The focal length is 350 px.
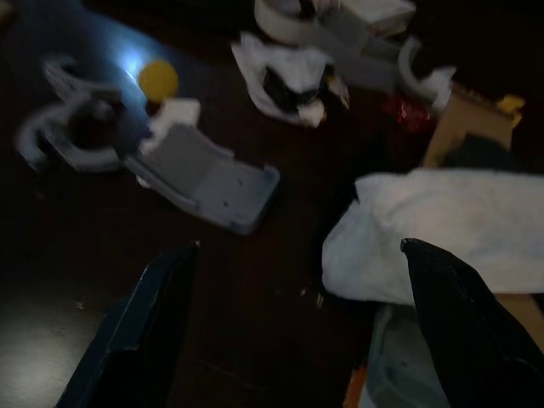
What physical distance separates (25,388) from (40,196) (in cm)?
11.4

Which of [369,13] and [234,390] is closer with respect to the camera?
[234,390]

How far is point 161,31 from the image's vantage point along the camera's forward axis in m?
0.352

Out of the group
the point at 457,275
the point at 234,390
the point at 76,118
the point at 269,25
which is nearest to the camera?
the point at 457,275

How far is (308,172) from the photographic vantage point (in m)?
0.261

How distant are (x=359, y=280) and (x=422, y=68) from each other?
26.3 cm

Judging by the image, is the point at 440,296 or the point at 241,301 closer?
the point at 440,296

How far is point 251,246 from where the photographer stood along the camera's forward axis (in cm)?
22.4

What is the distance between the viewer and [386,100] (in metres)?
0.319

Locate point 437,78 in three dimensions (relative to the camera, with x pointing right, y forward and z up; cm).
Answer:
(15.9, 33.2, 11.6)

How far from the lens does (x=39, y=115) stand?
24.4 cm

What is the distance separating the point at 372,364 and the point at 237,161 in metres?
0.161

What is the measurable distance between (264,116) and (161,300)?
234 millimetres

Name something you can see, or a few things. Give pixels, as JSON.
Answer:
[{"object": "crumpled white tissue", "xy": [441, 225]}]

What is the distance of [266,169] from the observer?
25.3 centimetres

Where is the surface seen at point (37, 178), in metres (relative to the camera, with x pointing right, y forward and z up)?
(-0.159, 0.233, 0.013)

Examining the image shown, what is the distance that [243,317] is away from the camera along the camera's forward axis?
198 mm

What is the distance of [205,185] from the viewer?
0.241 m
